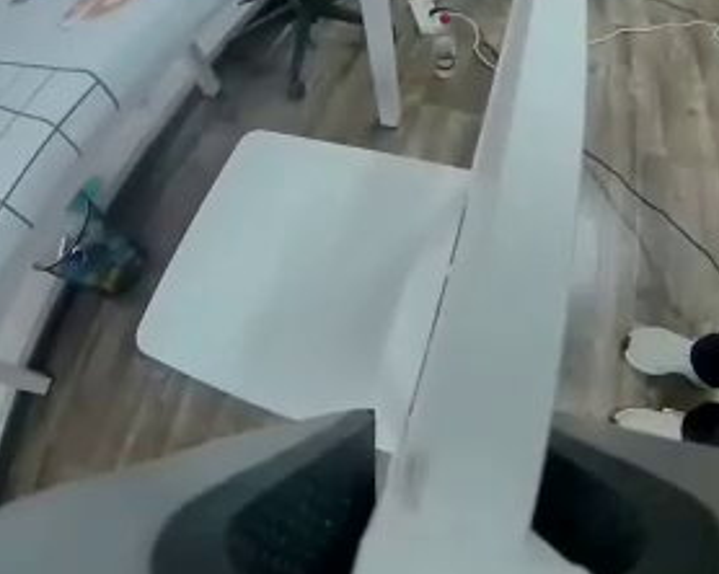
Operator: Estimate how far from the lens the spot at pixel (96, 448) is. Report lengths in m. Roughly is fine. Just the number.
Robot: 0.95
Operator: Estimate how far from the lens the spot at pixel (616, 182) is. Report lengths in m. Roughly is fine. Just the number.
Robot: 0.94
Operator: Estimate how far from the lens the spot at pixel (68, 159) is. Report lengths in m. Roughly is fine. Just the number.
Robot: 0.27
Operator: Estimate how far from the lens the spot at pixel (645, 301) is. Report lengths in m. Roughly is fine. Just the number.
Robot: 0.83
Operator: Estimate how far from the lens the spot at pixel (653, 414) is. Report lengths in m. Roughly is fine. Just the number.
Robot: 0.69
